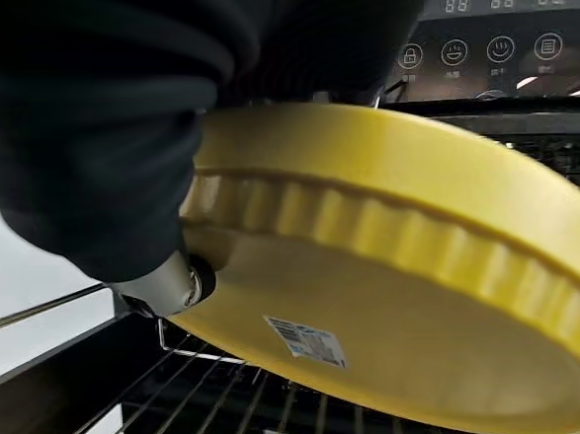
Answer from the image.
The distance between the camera and the spot at (400, 277) comes out to 3 in.
Seen from the camera, the spot at (545, 240) lies at a depth of 3 in.
Looking at the spot at (251, 299) and the spot at (349, 358), the one further back is the spot at (349, 358).
The camera is separated from the spot at (348, 334) by 6 in.
The spot at (349, 358) and the spot at (251, 299) are 3 in apart.
